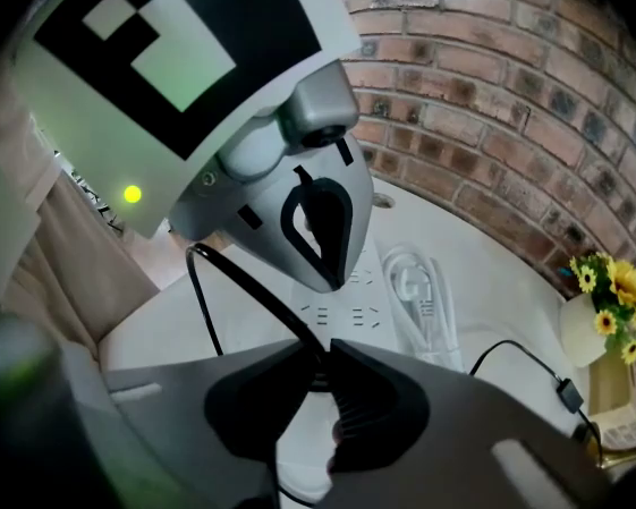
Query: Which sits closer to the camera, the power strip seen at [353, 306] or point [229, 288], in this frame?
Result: The power strip seen at [353, 306].
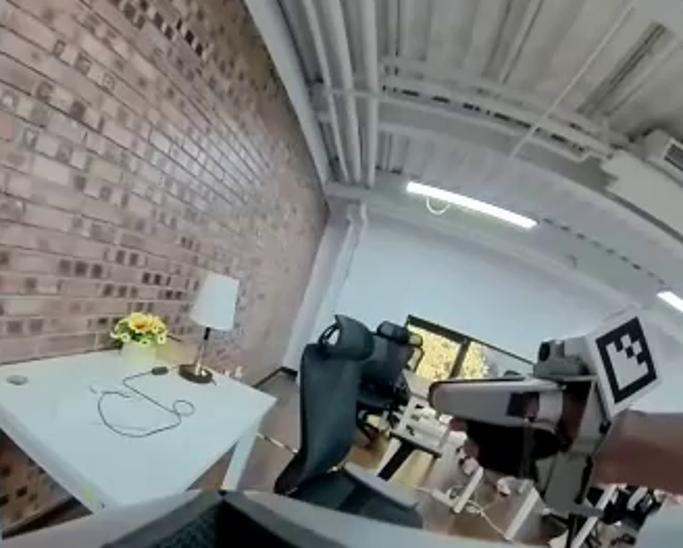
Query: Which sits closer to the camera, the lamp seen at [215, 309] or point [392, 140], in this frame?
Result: The lamp seen at [215, 309].
